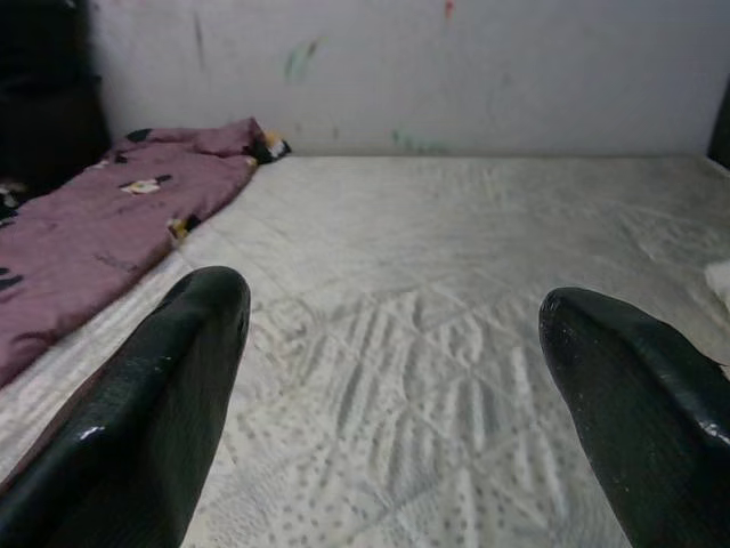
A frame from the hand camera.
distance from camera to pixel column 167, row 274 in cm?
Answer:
83.3 cm.
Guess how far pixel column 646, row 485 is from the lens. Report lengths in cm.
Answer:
6.8 cm.
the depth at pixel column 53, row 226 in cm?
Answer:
100.1 cm.
